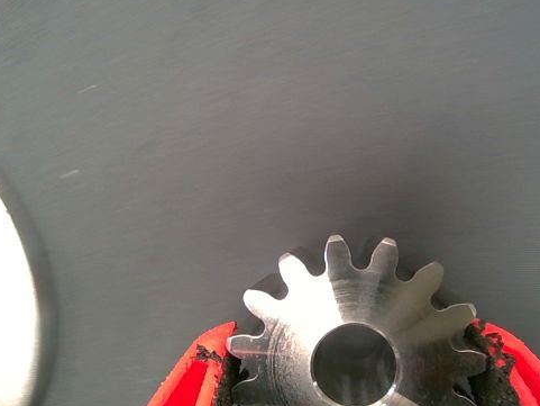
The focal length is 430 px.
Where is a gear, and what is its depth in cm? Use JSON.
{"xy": [387, 358], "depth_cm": 8.0}
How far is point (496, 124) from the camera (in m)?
0.120
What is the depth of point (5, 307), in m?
0.115
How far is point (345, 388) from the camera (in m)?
0.080
